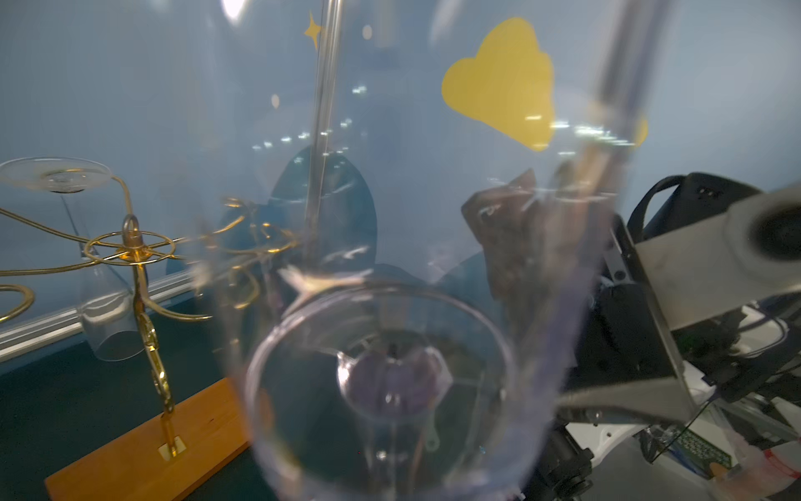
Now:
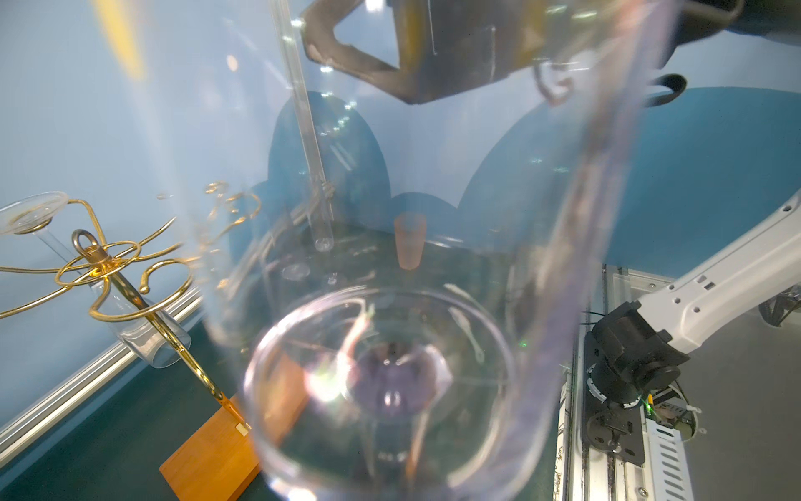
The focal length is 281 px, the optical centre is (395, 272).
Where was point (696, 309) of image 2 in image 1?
[608, 434]
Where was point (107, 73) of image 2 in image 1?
[169, 71]
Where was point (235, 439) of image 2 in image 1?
[155, 462]
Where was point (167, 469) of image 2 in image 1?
[56, 483]
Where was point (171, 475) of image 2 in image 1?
[60, 491]
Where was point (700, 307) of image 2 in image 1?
[610, 433]
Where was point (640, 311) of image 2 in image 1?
[567, 429]
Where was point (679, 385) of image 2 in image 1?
[582, 500]
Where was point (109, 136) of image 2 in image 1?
[144, 119]
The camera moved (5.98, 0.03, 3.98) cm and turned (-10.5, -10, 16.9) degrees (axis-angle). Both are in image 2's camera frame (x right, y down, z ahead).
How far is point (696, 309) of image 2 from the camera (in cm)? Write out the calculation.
Match in image 1: (608, 434)
Lens distortion: small, but non-square pixels can throw off triangulation
Depth by eye: about 31.9 cm
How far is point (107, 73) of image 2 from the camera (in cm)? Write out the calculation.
Match in image 1: (169, 71)
Lens distortion: small, but non-square pixels can throw off triangulation
Depth by eye: about 40.6 cm
